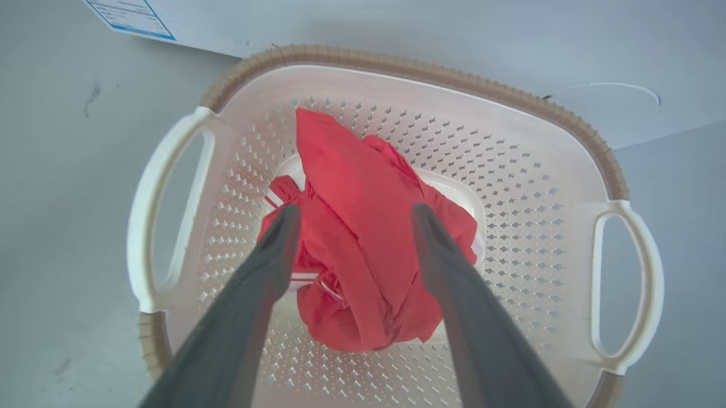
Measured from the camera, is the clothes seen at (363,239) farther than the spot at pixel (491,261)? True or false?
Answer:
false
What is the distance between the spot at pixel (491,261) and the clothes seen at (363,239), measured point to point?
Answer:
about 0.198 meters
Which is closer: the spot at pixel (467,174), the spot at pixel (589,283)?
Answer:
the spot at pixel (589,283)
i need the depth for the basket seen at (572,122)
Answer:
about 0.209 meters
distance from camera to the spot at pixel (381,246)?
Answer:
about 0.198 meters
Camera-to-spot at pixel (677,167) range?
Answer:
about 0.407 meters
